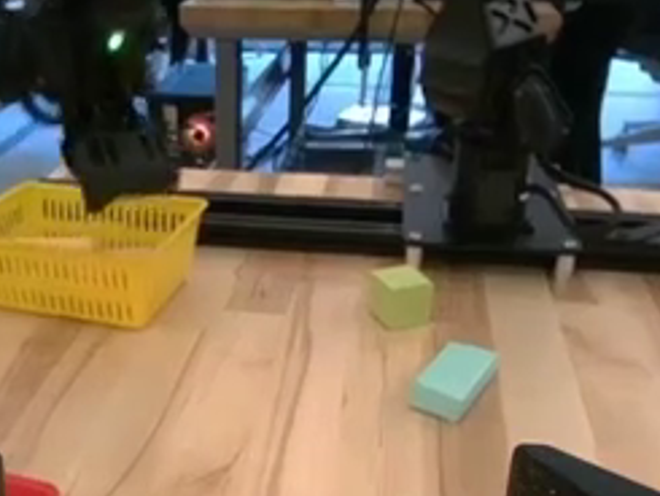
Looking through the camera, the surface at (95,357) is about 527 mm away.
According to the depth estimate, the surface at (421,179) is 780 mm from the camera.
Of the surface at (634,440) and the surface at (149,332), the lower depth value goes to the surface at (634,440).
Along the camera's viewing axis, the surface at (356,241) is 693 mm out.
